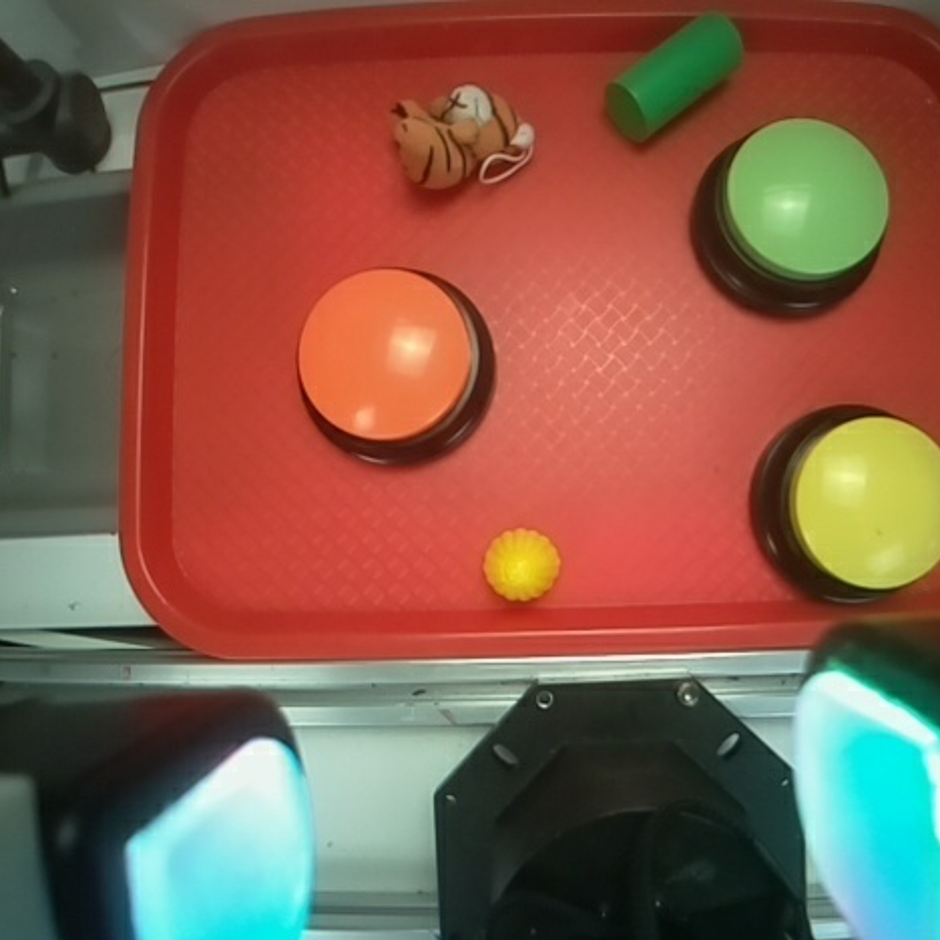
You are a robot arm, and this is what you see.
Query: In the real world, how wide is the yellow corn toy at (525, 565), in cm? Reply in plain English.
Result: The estimated width of the yellow corn toy at (525, 565) is 3.3 centimeters.
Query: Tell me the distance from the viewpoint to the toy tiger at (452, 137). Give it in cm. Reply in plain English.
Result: The depth of the toy tiger at (452, 137) is 28.5 centimeters.
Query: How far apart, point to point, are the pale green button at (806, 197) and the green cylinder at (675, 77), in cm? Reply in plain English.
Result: The green cylinder at (675, 77) lies at a distance from the pale green button at (806, 197) of about 8.1 centimeters.
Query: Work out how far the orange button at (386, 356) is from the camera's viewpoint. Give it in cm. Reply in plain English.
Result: Measured from the camera, the orange button at (386, 356) is 27.3 centimeters away.
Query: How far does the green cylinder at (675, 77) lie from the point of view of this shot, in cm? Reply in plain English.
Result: The distance between the lens and the green cylinder at (675, 77) is 28.7 centimeters.
